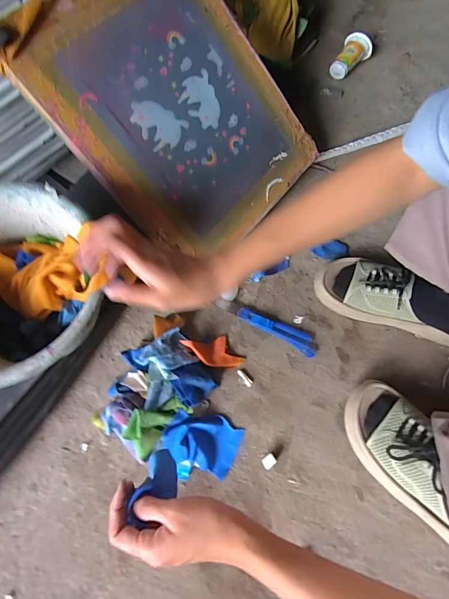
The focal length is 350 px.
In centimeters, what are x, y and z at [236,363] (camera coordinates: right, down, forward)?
(1.8, 9.5, 57.5)

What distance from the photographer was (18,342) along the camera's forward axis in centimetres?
47.7

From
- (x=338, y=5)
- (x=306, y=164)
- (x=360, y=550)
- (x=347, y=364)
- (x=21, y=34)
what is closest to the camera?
(x=21, y=34)

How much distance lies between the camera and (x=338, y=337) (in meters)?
0.597

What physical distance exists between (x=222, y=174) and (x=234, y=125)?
3.51 inches

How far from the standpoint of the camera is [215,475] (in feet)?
1.751

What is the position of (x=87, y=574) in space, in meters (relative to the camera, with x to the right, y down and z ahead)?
(-0.176, 0.344, 0.489)

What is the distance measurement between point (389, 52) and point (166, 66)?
68.8 centimetres

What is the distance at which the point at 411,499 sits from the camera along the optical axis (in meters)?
0.498

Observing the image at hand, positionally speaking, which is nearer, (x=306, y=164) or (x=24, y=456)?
(x=24, y=456)

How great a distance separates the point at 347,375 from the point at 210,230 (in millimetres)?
313

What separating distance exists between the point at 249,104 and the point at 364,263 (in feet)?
1.124

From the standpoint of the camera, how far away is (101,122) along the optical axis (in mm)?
474

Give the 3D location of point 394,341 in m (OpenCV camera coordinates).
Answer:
(0.269, 0.060, 0.596)

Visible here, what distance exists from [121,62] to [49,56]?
10.1 centimetres

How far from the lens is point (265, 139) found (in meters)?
0.619

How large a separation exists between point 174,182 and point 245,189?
0.138 metres

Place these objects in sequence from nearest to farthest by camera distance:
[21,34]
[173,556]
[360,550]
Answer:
[173,556]
[21,34]
[360,550]

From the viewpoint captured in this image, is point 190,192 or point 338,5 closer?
point 190,192

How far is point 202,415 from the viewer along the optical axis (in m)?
0.552

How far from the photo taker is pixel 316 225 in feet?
1.081

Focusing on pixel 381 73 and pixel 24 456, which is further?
pixel 381 73

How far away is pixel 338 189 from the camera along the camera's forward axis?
316 millimetres
